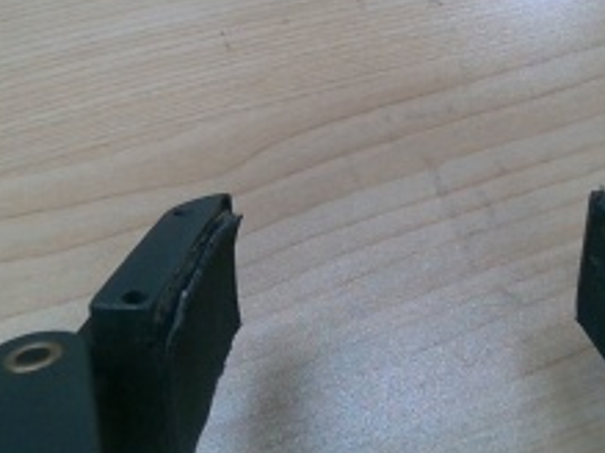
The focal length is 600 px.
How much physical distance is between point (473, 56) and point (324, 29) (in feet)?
0.143

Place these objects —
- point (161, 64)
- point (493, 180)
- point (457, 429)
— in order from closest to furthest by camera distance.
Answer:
point (457, 429) → point (493, 180) → point (161, 64)

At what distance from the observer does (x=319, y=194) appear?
0.144 m

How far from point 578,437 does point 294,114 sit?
0.099 metres

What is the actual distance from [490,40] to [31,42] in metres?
0.135

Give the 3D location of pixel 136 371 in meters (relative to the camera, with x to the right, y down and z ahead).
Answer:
(-0.018, 0.016, 0.069)

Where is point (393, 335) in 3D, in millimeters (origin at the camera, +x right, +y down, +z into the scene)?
(19, 23, 125)

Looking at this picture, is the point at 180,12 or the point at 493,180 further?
the point at 180,12

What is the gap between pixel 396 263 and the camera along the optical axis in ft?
0.436

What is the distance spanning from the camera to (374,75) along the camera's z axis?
0.161m

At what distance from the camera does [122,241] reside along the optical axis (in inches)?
5.66

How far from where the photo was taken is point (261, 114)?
0.520 ft

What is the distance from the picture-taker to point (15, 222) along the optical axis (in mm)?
150

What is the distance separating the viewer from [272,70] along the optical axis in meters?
0.166

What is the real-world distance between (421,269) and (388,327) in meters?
0.015

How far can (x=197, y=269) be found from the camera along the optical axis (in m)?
0.080

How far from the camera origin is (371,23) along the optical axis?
17.1cm

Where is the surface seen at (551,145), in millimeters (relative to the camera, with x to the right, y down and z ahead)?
(62, -20, 144)

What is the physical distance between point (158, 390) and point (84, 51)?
0.138 meters

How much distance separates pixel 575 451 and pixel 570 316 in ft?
0.088

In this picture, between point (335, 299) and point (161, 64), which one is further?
point (161, 64)

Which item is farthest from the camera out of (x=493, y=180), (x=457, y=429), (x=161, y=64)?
(x=161, y=64)

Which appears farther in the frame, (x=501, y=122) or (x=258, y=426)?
(x=501, y=122)
